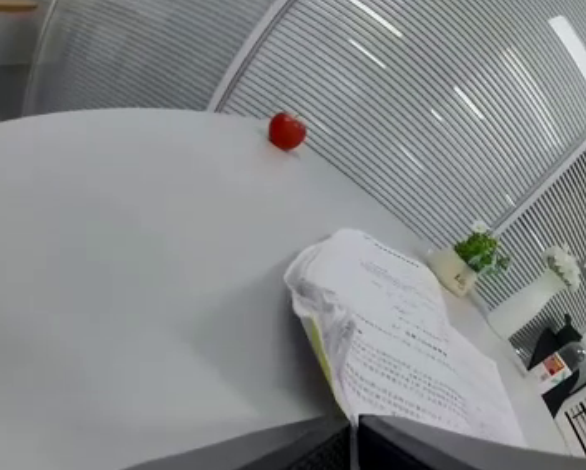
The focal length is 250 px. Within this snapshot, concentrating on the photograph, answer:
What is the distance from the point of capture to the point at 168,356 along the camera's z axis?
0.106 meters

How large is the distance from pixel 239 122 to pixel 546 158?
1.086m

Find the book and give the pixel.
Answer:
(394, 336)

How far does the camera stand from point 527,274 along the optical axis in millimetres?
838

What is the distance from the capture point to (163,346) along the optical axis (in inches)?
4.31

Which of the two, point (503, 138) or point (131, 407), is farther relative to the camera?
point (503, 138)

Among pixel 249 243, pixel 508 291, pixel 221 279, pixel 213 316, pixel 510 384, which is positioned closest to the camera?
pixel 213 316

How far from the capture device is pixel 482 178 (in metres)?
0.783

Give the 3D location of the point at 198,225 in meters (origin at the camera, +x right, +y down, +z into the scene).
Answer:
(-0.074, -0.009, 0.202)

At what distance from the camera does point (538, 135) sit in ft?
2.174

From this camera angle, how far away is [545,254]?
1.601ft

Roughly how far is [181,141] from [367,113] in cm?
68.9

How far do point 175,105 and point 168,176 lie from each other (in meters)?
0.886

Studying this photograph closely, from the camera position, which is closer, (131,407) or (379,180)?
(131,407)

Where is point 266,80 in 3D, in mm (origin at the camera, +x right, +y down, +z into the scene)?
(-106, -528, 841)

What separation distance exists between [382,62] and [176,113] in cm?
68.5

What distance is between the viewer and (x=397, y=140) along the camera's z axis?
2.680ft

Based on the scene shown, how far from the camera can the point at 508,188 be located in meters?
0.764
